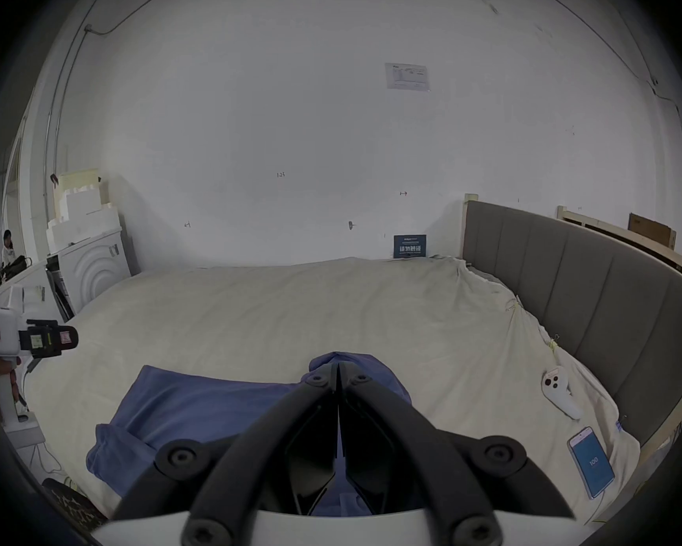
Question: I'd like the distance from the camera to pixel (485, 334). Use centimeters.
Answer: approximately 48.1 cm

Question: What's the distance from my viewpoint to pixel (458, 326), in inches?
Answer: approximately 21.0 in

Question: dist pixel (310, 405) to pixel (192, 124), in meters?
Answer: approximately 1.490 m

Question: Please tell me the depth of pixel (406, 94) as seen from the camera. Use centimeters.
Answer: approximately 84.8 cm

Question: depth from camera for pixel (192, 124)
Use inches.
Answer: approximately 35.8 in

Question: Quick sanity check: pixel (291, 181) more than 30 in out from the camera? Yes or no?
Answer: yes

